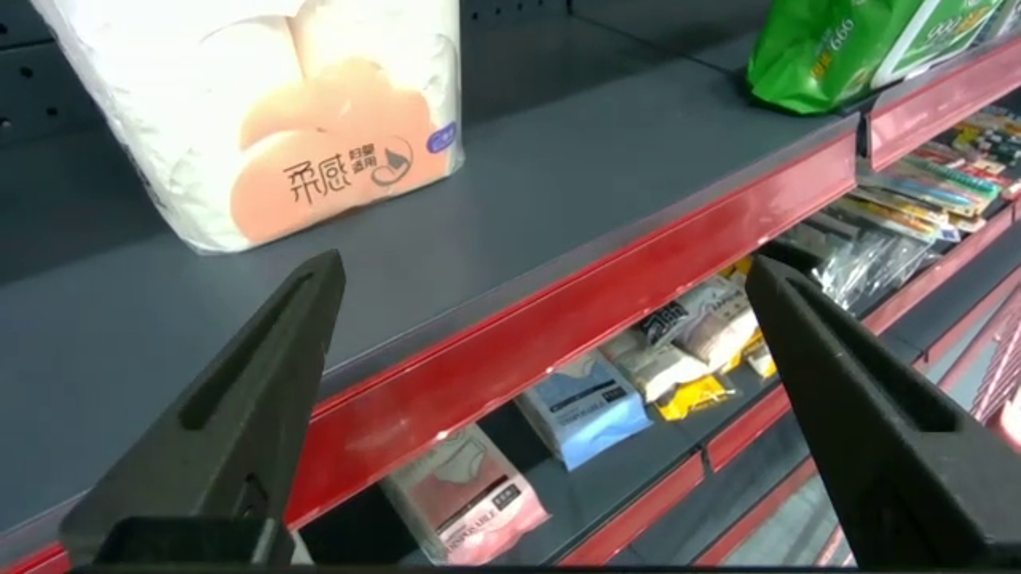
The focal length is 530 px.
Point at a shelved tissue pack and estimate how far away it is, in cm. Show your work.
Position in the image: (278, 102)
Edge pixels: (110, 126), (458, 126)
Apparent size = 458 - 110 = 348 px
True size: about 15.6 cm
Distance from the camera = focal length * true size / apparent size = 530 * 15.6 / 348 = 23.8 cm
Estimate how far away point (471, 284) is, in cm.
23.6
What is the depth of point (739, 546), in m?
1.006
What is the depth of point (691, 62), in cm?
42.9
